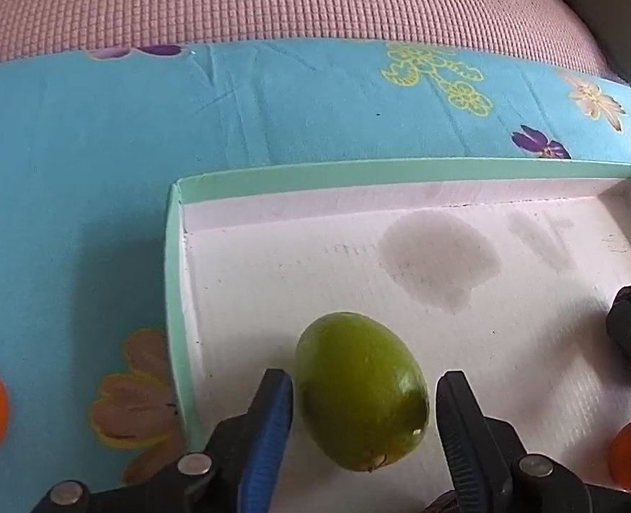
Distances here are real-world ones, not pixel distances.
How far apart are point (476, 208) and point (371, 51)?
0.135 meters

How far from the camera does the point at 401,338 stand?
6.61 inches

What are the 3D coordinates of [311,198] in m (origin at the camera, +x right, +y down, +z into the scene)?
(-0.002, -0.023, 0.179)

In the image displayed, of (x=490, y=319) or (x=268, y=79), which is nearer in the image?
(x=490, y=319)

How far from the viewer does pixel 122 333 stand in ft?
0.495

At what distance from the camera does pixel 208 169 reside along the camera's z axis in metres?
0.195

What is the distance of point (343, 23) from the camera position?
30.7 centimetres

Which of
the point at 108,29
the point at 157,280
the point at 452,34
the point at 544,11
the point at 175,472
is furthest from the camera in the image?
the point at 544,11

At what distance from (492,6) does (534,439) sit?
0.399m

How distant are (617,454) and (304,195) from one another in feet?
0.565

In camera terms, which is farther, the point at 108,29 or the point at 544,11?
the point at 544,11

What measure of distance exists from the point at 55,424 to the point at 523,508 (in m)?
0.144

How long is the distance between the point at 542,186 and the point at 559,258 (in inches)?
1.65

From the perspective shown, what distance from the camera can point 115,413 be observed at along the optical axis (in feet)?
0.444

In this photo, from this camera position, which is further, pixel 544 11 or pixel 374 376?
pixel 544 11

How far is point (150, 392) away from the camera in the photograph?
0.142 metres

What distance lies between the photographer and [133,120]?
201mm

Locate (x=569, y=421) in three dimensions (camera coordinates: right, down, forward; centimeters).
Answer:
(10.9, 7.2, 16.0)

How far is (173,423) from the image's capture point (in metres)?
0.138

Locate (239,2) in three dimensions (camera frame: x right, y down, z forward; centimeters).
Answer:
(-6.0, -18.8, 28.7)

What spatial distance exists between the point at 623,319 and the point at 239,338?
176mm

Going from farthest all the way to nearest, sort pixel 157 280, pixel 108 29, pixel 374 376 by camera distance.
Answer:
pixel 108 29 > pixel 157 280 > pixel 374 376

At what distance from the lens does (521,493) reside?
0.214 feet
